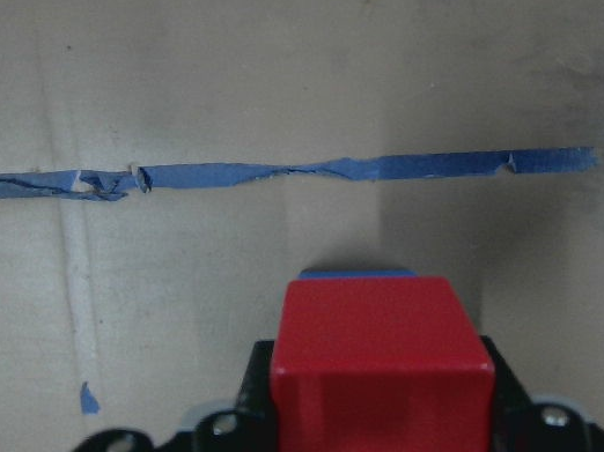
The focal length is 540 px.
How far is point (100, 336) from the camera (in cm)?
22.8
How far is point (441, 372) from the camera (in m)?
0.12
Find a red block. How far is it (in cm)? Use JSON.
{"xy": [382, 365], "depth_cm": 12.1}
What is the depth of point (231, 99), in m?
0.21
